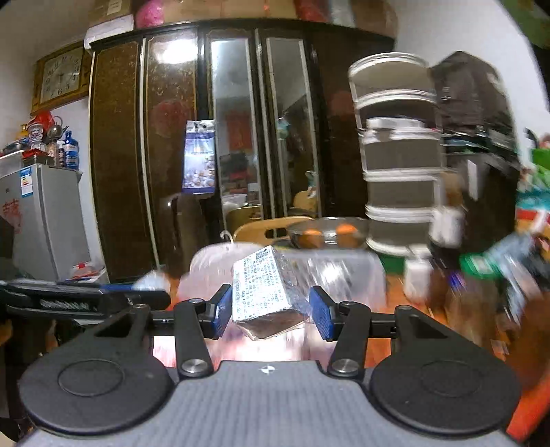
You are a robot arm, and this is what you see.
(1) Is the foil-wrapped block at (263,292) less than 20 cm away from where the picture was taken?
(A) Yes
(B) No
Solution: A
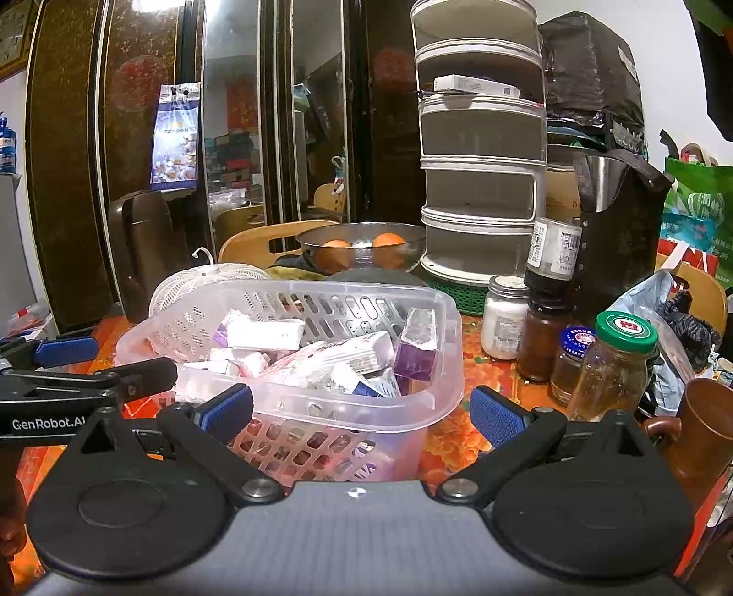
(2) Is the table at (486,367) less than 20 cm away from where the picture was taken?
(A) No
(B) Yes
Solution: A
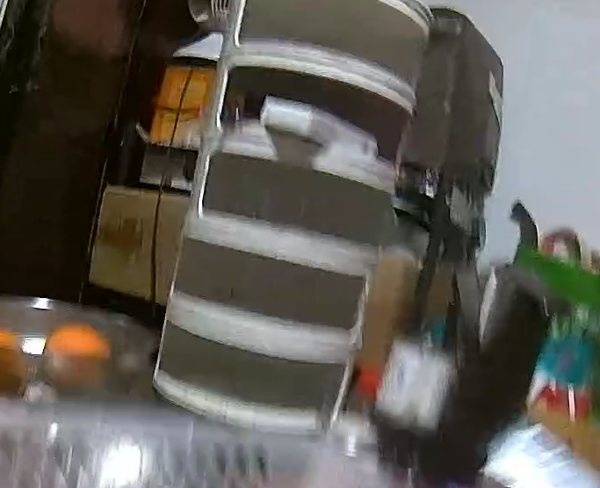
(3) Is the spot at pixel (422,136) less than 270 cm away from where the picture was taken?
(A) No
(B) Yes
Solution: B
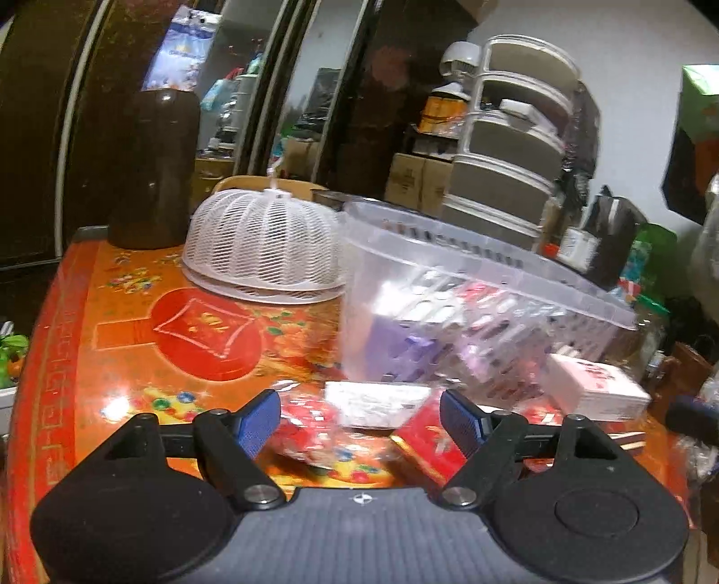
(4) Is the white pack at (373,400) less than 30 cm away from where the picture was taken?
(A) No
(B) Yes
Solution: B
